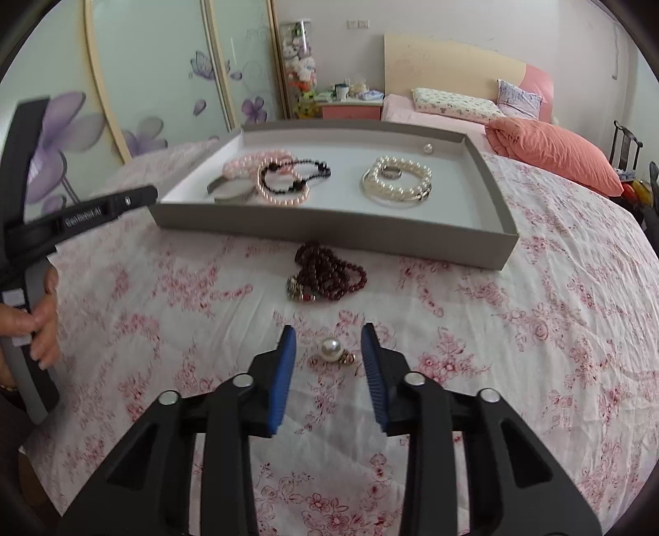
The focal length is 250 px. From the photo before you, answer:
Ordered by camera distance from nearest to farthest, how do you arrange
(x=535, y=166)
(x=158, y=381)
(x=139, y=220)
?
1. (x=158, y=381)
2. (x=139, y=220)
3. (x=535, y=166)

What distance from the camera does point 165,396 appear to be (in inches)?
2.39

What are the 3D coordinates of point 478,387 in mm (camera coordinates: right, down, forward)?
(81, 65, 109)

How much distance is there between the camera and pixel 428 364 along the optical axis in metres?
0.124

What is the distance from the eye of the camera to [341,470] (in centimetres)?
9.1

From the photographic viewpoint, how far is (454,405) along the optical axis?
2.55 inches

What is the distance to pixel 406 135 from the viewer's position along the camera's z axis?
0.288 meters

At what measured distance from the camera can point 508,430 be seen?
0.155ft

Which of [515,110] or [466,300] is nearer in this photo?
[466,300]

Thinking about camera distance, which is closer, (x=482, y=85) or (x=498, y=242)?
(x=498, y=242)

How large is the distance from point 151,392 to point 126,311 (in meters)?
0.083

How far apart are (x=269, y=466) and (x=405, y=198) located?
0.221 m

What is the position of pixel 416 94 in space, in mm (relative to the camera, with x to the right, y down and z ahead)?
(614, -1220, 1414)

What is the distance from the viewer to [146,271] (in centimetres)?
18.8

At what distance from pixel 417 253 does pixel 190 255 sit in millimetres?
183

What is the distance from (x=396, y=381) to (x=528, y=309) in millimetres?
131

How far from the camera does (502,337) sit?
12.6 centimetres

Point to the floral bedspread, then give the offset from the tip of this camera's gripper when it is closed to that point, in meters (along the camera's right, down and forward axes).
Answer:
[536,330], offset (0.137, 0.005, -0.005)
